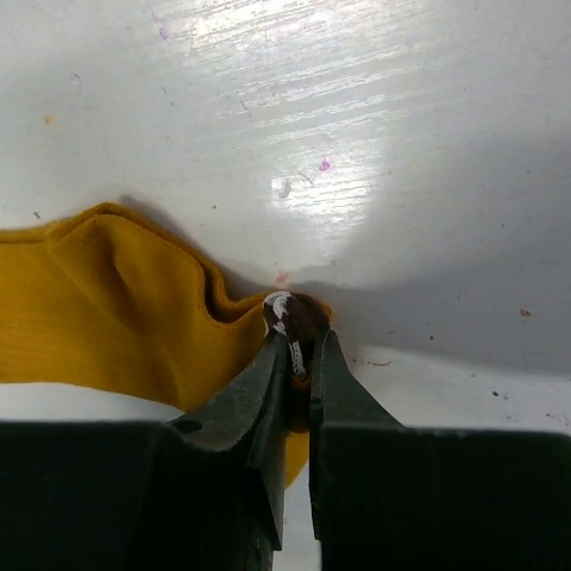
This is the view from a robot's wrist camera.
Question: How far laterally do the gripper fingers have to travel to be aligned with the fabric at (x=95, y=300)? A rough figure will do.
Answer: About 8cm to the left.

